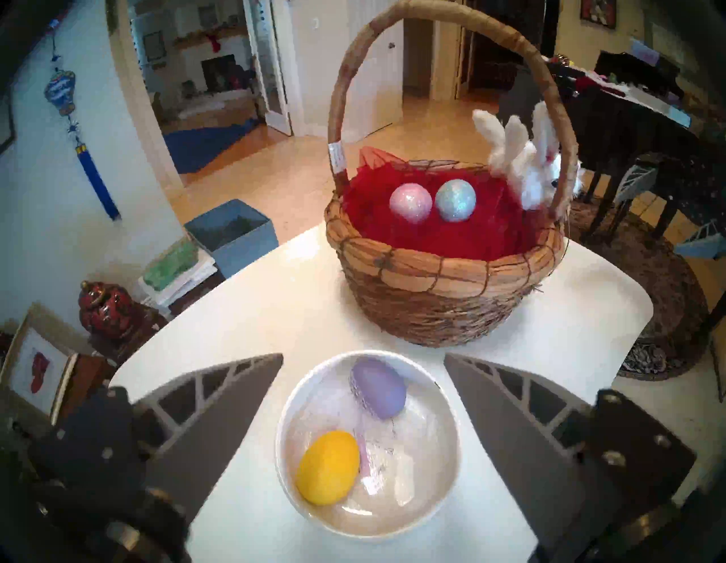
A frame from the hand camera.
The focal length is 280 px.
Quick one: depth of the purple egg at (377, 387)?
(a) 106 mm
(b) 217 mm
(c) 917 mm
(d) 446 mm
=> (b)
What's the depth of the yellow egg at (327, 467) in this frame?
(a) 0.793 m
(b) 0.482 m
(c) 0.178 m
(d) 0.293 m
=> (c)
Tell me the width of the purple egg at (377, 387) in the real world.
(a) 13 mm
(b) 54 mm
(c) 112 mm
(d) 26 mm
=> (b)
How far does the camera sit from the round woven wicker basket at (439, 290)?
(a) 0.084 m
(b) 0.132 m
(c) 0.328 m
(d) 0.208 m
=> (d)
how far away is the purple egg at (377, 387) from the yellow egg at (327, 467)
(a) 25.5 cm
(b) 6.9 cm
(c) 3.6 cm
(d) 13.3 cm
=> (b)
